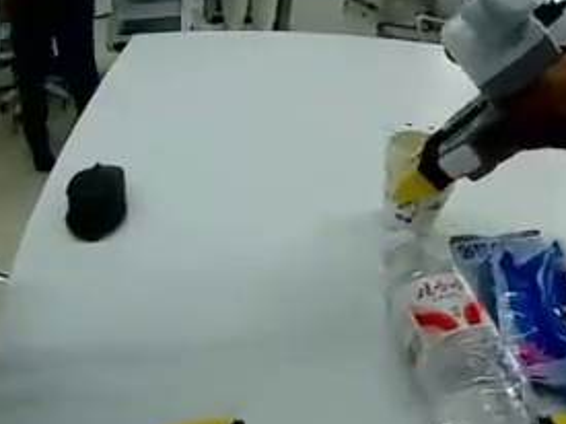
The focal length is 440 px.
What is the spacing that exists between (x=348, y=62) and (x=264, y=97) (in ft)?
0.937

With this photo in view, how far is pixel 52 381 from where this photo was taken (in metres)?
0.251

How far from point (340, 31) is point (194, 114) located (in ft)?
9.427

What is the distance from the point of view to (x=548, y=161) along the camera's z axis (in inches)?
21.73

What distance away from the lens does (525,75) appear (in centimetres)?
24.9

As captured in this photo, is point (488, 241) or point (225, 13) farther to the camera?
point (225, 13)

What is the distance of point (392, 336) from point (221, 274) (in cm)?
14.0

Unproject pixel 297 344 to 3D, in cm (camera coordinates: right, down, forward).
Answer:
(0.8, 9.0, 28.9)

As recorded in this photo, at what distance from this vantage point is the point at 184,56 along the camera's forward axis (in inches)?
32.51

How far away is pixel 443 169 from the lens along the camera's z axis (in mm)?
312

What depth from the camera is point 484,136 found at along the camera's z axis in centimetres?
27.8

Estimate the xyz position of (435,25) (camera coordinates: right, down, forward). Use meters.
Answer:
(1.055, -1.401, 2.861)

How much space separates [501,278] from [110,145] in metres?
0.459

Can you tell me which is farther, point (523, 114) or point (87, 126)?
point (87, 126)

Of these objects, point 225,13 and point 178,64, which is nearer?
point 178,64

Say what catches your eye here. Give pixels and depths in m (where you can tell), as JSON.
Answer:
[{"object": "cup", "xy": [406, 208], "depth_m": 0.373}, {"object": "white table", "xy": [233, 196], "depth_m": 0.430}, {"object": "black computer mouse", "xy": [95, 200], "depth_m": 0.366}, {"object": "blue packet", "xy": [532, 322], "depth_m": 0.275}, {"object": "clear plastic bottle", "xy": [457, 361]}]

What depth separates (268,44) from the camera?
922mm

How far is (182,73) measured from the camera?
0.735 meters
